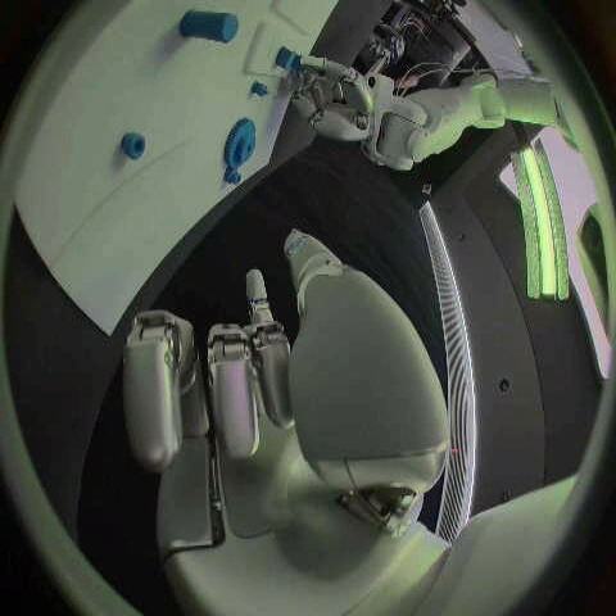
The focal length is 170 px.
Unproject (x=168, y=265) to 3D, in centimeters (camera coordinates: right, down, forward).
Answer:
(-19.3, -4.9, 20.1)

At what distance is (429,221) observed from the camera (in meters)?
2.360

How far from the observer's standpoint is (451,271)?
1.757 m

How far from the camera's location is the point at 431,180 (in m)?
2.207

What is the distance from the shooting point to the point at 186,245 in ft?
0.744

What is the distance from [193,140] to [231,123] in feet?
0.208

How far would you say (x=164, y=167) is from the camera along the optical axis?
0.106 m

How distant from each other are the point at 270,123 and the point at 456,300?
2.345 m

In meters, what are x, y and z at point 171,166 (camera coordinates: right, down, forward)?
(-0.124, -0.106, 0.113)

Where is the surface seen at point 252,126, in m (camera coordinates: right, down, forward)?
(-0.070, -0.200, 0.182)

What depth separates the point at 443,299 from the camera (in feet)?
5.813

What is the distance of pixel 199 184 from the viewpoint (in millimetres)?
170

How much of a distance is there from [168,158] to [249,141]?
0.126 metres

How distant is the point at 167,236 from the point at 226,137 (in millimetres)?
122

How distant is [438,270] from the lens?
6.486 feet

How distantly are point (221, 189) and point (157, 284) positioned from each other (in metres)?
0.148

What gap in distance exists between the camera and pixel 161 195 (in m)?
0.120
